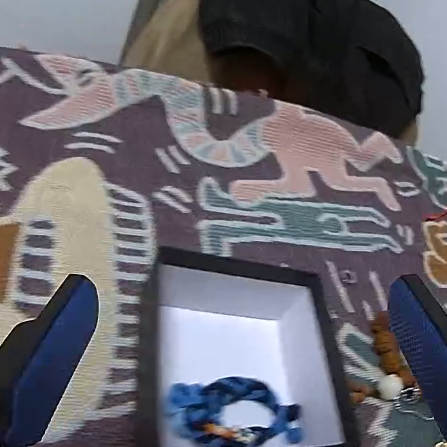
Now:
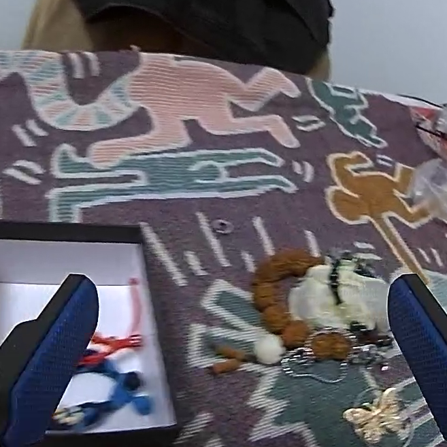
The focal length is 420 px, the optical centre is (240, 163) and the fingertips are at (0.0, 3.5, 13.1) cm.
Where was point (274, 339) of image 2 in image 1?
[394, 380]
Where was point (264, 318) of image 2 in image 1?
[382, 360]
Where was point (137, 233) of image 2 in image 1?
[310, 278]
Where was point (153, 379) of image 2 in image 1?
[314, 406]
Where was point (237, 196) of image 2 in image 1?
[356, 250]
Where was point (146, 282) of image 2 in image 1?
[318, 324]
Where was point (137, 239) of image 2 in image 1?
[308, 283]
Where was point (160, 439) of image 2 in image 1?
out of view
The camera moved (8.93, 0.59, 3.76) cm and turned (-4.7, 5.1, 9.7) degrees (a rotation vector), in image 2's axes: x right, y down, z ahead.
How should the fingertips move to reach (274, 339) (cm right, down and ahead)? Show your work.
In image 1: (394, 380)
Lens distortion: too large to triangulate
Estimated depth ≈ 24.0 cm
Right of the camera ≈ 2.1 cm
Down from the camera ≈ 10.7 cm
Offset = (right, down, depth) - fingertips = (2.1, 10.7, 24.0) - (0.0, 3.5, 13.1) = (2.1, 7.2, 10.9) cm
Between the fingers? no
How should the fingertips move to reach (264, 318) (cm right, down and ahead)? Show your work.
In image 1: (382, 360)
Lens distortion: too large to triangulate
Estimated depth ≈ 26.3 cm
Right of the camera ≈ 1.6 cm
Down from the camera ≈ 10.1 cm
Offset = (right, down, depth) - fingertips = (1.6, 10.1, 26.3) - (0.0, 3.5, 13.1) = (1.6, 6.6, 13.2) cm
Between the fingers? no
